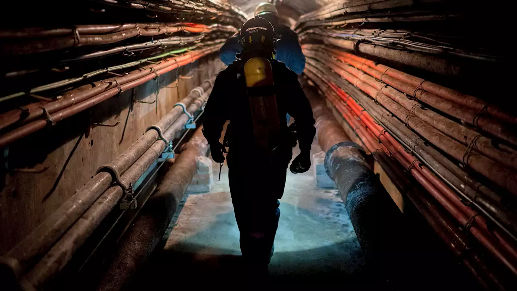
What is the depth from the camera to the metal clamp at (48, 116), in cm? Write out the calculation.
Opposite edges: (42, 107), (53, 125)
Real size parallel to the image plane ~ 15.2 cm
Size in the image = sqrt((53 - 42)**2 + (125 - 107)**2) = 21 px
Focal length ~ 340 px
Depth = focal length * real size / size in the image = 340 * 15.2 / 21 = 246.1 cm
